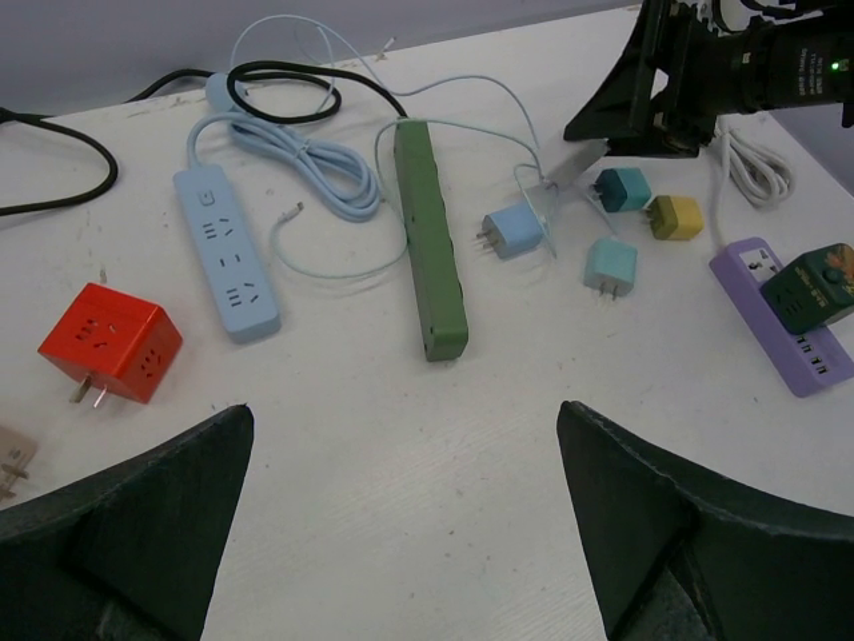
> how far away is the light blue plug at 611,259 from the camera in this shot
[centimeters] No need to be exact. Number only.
48
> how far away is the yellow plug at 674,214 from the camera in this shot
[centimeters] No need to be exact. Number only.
52
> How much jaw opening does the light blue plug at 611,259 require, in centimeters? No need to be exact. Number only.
4
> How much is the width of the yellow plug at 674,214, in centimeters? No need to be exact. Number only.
5
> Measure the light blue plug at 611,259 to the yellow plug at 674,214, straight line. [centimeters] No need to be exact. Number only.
10
